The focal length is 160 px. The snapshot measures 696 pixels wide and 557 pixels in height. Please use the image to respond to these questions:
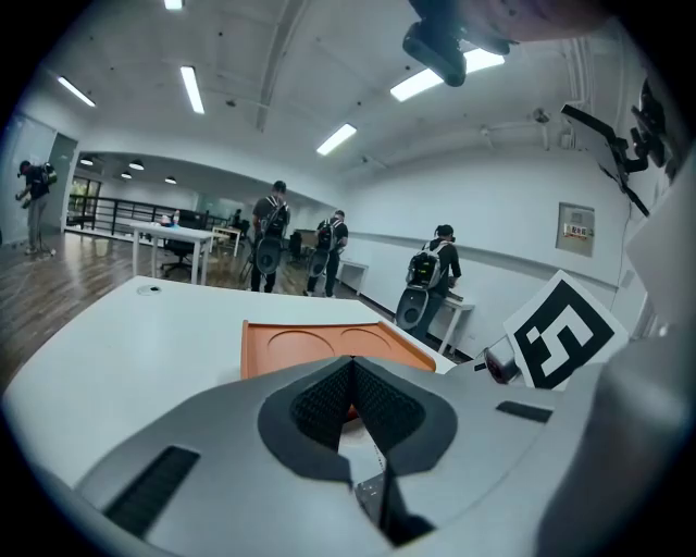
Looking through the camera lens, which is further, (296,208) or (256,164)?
(296,208)

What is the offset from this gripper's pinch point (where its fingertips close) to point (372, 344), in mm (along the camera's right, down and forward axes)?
(26, 52, 133)

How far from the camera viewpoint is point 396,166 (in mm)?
3096

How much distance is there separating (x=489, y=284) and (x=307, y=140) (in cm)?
452.0

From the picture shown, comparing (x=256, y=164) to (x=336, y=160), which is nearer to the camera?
(x=256, y=164)

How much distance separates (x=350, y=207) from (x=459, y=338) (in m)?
3.914

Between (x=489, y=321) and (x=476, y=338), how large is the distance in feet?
0.915

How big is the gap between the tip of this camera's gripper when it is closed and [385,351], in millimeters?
140

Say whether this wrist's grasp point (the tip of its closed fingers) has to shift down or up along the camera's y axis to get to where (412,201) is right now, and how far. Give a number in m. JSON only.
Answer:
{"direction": "up", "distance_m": 1.417}

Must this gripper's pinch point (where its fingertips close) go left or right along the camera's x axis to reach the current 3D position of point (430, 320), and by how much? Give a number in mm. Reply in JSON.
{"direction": "right", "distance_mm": 869}

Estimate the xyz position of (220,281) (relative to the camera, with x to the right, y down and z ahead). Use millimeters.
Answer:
(-2011, 74, 2162)

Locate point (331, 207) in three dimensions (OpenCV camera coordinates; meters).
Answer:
(-0.588, -2.125, 4.810)

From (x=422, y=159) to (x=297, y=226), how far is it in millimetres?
3994

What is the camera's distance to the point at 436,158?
233.9 centimetres

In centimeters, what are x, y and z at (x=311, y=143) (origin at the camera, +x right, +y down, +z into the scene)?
(-91.6, -315.8, 321.5)

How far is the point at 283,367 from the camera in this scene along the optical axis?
5.70 inches

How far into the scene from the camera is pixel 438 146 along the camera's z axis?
2.135m

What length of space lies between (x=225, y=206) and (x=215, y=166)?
1.215 meters

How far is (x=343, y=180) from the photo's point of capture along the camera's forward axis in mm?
4318

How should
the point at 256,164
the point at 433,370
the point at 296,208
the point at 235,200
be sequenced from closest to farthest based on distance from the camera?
the point at 433,370, the point at 256,164, the point at 235,200, the point at 296,208

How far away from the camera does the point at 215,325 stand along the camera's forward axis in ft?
0.860

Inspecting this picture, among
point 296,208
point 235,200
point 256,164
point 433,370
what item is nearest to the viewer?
point 433,370

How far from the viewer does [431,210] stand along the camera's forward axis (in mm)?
2440

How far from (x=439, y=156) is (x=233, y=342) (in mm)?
3492

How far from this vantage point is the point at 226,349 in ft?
0.720

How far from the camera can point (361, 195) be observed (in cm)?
396.2

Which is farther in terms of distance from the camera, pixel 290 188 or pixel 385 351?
pixel 290 188
